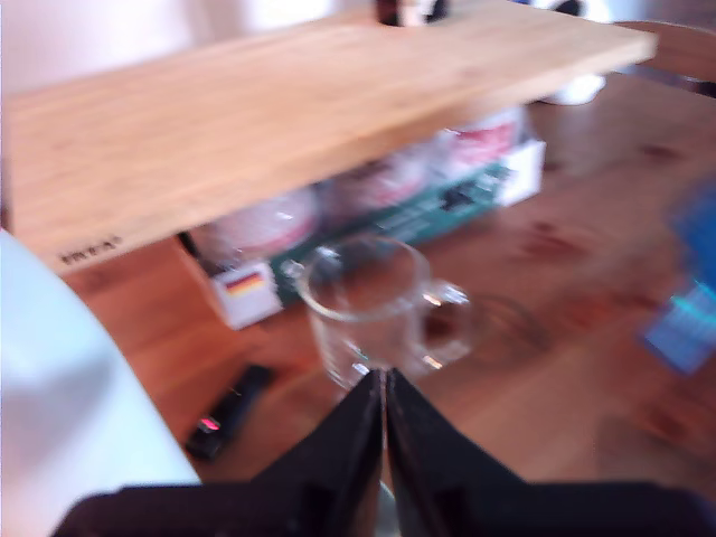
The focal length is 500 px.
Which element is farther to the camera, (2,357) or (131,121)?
(131,121)

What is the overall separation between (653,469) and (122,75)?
458mm

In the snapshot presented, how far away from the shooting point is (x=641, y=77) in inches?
25.69

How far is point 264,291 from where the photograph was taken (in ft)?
1.262

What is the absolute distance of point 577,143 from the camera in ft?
1.774

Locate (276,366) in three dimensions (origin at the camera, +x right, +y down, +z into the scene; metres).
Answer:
(-0.065, 0.061, 0.350)

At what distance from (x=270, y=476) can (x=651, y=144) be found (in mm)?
567

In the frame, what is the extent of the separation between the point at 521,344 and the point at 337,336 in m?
0.136

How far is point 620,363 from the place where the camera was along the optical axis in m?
0.330

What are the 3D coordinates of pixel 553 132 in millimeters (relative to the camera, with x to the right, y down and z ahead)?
(202, -162, 562)

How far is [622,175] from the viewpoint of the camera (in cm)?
49.0

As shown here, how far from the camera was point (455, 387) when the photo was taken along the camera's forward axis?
32.4cm

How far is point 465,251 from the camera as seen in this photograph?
0.424 metres

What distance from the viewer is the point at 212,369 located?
0.352 meters

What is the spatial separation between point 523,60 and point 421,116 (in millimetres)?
106

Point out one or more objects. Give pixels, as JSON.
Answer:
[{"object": "glass cup", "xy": [363, 304]}]

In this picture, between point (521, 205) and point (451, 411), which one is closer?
point (451, 411)
